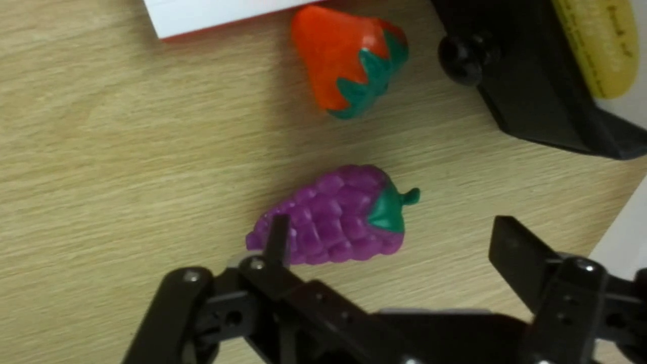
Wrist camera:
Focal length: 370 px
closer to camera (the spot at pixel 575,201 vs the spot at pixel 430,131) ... the spot at pixel 430,131
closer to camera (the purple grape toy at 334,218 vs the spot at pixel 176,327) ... the spot at pixel 176,327
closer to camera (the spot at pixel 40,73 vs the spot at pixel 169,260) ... the spot at pixel 40,73
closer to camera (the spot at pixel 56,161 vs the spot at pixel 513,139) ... the spot at pixel 56,161
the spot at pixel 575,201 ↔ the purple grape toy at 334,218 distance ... 166 mm
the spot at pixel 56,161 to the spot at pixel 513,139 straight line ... 233 mm
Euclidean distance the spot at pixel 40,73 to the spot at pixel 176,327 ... 137 mm
